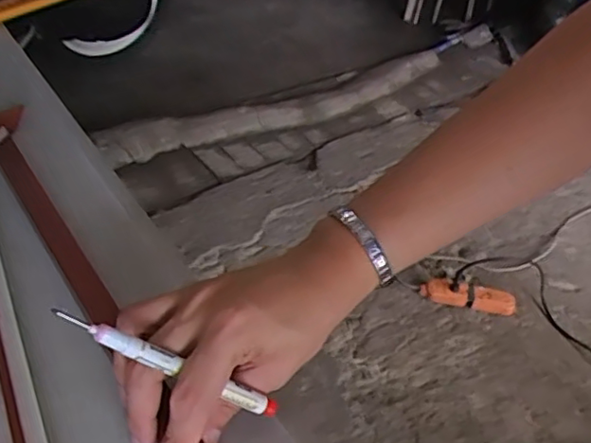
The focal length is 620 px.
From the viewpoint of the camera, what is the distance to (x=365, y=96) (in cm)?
219.6

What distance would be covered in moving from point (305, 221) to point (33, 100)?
110.2cm

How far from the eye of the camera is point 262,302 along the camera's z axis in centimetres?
33.9

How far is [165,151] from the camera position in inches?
70.68

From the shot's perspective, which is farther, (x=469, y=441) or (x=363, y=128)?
(x=363, y=128)

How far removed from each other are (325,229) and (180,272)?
1127 millimetres

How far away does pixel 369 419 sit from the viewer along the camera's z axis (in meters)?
1.210

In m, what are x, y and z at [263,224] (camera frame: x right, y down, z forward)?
(-0.083, 0.009, 1.628)

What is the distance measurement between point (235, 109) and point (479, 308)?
99.6 cm

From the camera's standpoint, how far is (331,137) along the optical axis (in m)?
2.005

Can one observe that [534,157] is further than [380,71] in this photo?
No

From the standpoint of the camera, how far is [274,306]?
0.340 meters

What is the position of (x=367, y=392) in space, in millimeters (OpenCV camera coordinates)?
(146, 346, 1263)

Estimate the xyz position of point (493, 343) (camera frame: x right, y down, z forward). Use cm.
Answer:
(44.5, 27.3, 140.0)

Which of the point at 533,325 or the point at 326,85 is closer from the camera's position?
the point at 533,325

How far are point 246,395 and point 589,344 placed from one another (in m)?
1.319

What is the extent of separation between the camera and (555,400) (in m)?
1.300

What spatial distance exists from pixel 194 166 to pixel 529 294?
95.0cm

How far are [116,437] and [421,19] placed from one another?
2.715 meters

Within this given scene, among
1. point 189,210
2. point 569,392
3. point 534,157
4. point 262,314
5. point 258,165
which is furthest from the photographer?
point 258,165

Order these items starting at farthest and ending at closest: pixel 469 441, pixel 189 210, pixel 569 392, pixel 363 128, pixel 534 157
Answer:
1. pixel 363 128
2. pixel 189 210
3. pixel 569 392
4. pixel 469 441
5. pixel 534 157

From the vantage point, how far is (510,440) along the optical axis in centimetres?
121.4

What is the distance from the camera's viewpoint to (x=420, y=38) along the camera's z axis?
269.3 centimetres
